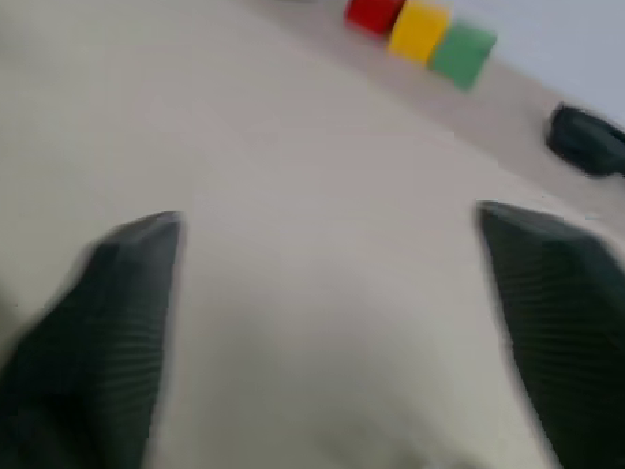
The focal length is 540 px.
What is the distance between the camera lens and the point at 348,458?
0.584ft

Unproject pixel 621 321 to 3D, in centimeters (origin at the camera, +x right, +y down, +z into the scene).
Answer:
(3.7, 1.0, 6.8)

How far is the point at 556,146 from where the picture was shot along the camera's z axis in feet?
1.38

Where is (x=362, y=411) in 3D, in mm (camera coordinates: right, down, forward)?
(17, 60, 189)

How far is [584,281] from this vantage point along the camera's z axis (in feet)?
0.24

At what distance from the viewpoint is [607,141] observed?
0.42 metres

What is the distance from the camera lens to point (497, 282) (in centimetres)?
10.0

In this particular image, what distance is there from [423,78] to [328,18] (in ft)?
0.32

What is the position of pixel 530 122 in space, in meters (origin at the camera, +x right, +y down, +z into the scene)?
(0.177, -0.092, 0.447)

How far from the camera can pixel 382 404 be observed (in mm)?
192

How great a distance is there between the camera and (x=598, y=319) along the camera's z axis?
0.07 metres

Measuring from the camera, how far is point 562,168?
0.41m

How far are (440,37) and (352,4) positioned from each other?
78mm

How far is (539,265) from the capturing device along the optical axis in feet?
0.27
